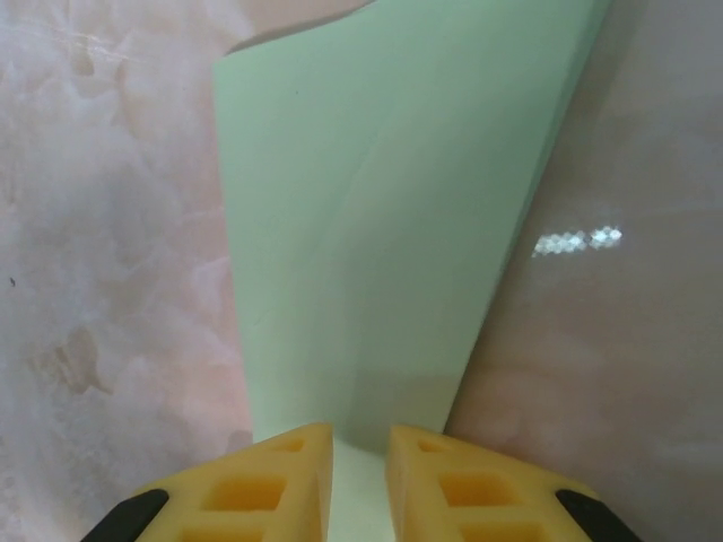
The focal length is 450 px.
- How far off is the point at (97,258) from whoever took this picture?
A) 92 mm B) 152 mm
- B
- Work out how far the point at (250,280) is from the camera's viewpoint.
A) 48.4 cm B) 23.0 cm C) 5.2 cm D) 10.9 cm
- D
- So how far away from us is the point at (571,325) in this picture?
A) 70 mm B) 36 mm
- A
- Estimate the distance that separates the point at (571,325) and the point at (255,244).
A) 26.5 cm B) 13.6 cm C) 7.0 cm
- C
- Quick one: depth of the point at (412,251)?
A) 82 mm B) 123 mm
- A
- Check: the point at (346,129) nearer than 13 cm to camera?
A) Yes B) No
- A
